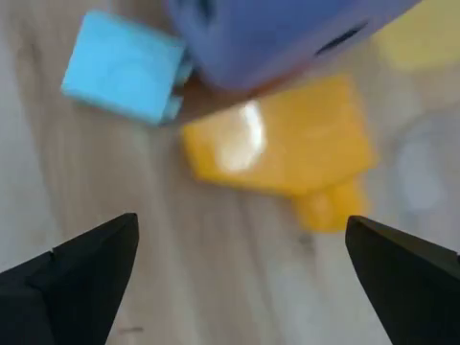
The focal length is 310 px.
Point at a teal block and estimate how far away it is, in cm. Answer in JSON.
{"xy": [122, 73], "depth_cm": 11.7}
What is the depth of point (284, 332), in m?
0.140
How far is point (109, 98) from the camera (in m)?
0.116
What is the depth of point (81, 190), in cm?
12.9
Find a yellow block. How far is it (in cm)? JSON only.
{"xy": [449, 30], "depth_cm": 15.3}
